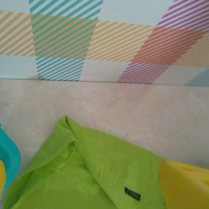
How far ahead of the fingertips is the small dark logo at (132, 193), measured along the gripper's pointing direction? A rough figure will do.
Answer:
About 0.13 m.
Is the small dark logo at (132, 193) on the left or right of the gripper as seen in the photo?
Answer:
Right, as far as I can tell.
